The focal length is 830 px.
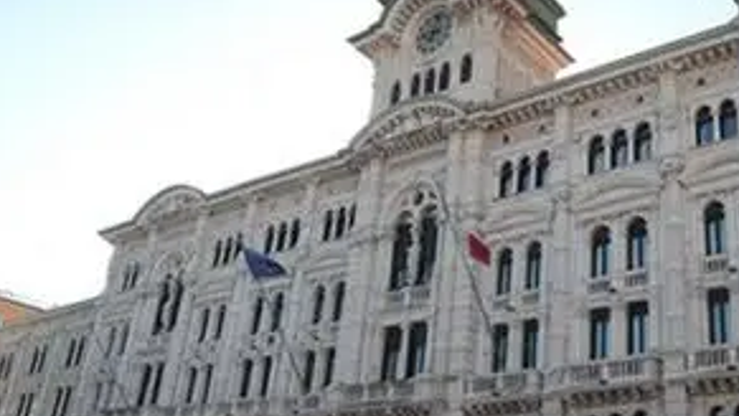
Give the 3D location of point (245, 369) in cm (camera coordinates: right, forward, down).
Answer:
(-549, 3993, 748)

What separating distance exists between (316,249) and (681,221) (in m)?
18.3

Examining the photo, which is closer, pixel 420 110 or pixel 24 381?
pixel 420 110

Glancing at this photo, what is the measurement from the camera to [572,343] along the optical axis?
27.6m

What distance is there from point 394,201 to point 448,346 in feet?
26.6

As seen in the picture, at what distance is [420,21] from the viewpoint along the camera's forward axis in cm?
4060

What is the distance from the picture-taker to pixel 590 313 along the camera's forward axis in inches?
1097

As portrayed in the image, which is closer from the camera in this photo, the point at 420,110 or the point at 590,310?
the point at 590,310

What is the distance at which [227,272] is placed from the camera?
43.8 metres

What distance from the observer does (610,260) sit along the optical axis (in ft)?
92.0

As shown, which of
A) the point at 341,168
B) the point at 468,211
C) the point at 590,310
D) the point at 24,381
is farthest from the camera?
the point at 24,381

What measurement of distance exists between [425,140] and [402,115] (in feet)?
6.02

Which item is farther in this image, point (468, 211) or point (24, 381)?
point (24, 381)

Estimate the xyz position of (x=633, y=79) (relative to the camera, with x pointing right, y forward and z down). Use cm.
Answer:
(981, 2965, -481)

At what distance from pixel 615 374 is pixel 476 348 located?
6287mm

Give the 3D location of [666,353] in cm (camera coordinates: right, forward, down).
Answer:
(921, 2439, 456)

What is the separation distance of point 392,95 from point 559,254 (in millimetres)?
14747

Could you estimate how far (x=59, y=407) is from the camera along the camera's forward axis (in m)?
51.5

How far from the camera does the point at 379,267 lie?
35840mm

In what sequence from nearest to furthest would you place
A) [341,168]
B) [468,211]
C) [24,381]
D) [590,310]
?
[590,310]
[468,211]
[341,168]
[24,381]

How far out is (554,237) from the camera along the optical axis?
1166 inches

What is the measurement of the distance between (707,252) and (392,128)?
54.3 ft

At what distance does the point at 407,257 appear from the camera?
116ft
